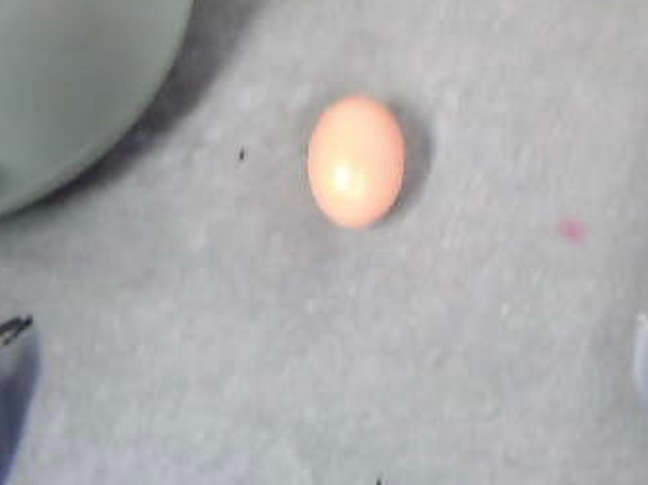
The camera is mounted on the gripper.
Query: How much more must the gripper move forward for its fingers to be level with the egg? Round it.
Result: approx. 23 centimeters
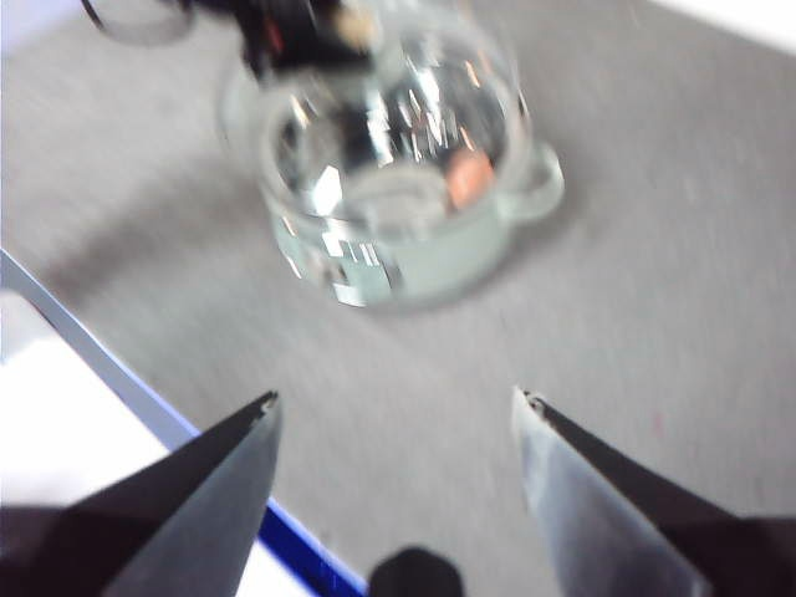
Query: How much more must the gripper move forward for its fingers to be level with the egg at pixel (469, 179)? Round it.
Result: approx. 42 centimeters
